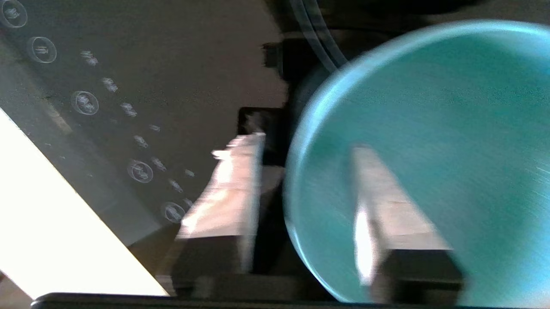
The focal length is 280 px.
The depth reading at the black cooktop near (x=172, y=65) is 6 inches.
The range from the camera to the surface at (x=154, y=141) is 6 inches.
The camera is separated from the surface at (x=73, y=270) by 8 inches.
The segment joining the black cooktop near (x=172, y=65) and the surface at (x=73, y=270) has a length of 7 inches.
